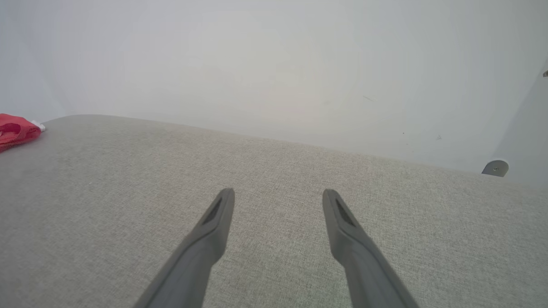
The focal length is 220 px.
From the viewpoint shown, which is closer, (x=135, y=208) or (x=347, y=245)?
(x=347, y=245)

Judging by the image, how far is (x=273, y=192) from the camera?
8.97 inches

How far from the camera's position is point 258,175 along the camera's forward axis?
254 millimetres

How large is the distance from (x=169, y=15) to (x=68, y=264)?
498mm

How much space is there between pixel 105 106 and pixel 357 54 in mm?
820

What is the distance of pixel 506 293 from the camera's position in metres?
0.14

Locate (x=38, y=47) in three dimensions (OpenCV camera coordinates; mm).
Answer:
(-782, -355, 708)

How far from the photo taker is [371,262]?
2.72 inches

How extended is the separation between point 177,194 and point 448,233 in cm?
25.2

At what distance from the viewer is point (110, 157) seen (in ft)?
1.00

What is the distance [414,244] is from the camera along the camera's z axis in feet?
0.57

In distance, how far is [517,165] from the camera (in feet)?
1.29

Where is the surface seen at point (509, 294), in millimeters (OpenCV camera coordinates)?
(158, 94, 139)

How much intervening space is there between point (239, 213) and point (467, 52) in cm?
41.4

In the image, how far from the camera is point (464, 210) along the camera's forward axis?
0.20 meters

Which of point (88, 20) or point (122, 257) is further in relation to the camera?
point (88, 20)

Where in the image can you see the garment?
(6, 131)

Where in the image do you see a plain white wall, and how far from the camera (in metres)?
[276,61], 0.457 metres

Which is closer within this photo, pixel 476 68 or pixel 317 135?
pixel 476 68

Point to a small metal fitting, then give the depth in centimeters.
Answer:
(495, 167), 41.6 centimeters
